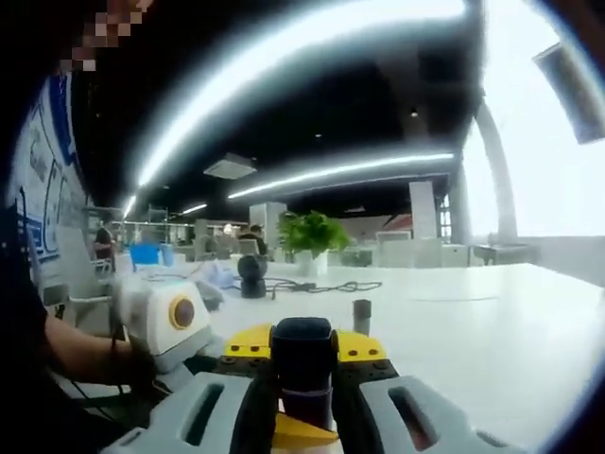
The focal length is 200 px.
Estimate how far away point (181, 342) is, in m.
0.111
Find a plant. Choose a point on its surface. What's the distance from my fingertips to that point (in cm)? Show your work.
Where the fingertips would meet: pixel (328, 314), depth ≈ 12.8 cm
Plant: pixel (314, 232), depth ≈ 90.6 cm
Ahead = object depth − fingertip depth = 90.6 − 12.8 = 77.8 cm
Right of the fingertips ≈ -0.2 cm
Down from the fingertips ≈ -5.7 cm
Total distance = √(ahead² + right² + down²) = √(77.8² + (-0.2)² + (-5.7)²) = 78.0 cm
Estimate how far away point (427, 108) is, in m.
2.027
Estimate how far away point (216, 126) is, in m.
2.395
